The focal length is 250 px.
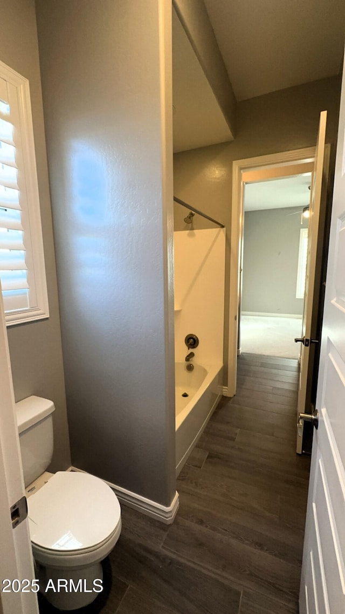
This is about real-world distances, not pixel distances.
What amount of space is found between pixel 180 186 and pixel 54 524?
2.79 m

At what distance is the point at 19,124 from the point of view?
1.27m

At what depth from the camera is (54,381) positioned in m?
1.58

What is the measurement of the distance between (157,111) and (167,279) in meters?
0.74

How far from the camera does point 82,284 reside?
147 cm

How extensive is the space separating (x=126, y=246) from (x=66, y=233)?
17.1 inches

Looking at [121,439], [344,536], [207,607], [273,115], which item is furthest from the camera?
[273,115]

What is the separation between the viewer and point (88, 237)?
140 cm

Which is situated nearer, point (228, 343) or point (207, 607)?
point (207, 607)

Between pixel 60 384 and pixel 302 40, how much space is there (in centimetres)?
277

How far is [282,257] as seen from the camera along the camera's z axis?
645 cm

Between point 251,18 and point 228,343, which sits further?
point 228,343

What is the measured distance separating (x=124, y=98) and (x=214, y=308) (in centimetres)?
196

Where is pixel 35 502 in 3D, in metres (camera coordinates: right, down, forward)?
(-0.61, 0.87, 1.14)

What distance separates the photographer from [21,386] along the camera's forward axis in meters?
1.38

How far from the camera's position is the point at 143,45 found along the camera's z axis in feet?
3.66

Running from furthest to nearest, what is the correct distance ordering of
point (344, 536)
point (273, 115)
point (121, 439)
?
point (273, 115), point (121, 439), point (344, 536)

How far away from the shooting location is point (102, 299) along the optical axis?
142 centimetres

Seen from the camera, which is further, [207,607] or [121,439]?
[121,439]

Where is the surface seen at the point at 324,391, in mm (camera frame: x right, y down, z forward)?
(487, 271, 814)

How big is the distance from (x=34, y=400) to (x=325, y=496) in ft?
4.50

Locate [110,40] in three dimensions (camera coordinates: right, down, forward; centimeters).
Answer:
(-29, -124, 118)

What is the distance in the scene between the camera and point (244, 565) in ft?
4.07
